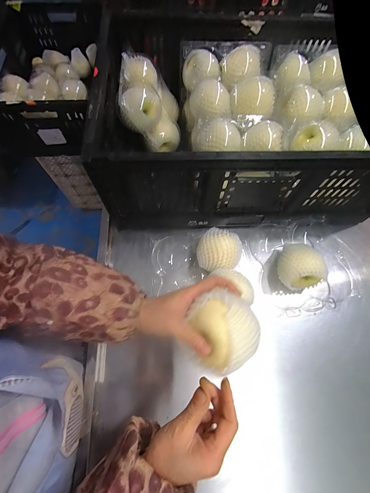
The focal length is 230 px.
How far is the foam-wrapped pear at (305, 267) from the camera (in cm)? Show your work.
Edge pixels: (276, 267), (327, 267)
Physical span ≈ 10.3 cm
Apparent span = 327 - 276 = 51 px
Depth = focal length × physical span / apparent span = 230 × 10.3 / 51 = 46.5 cm
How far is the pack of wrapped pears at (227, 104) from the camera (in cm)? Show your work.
Edge pixels: (241, 44), (241, 151)
Physical span ≈ 23.4 cm
Apparent span = 151 - 44 = 107 px
Depth = focal length × physical span / apparent span = 230 × 23.4 / 107 = 50.3 cm
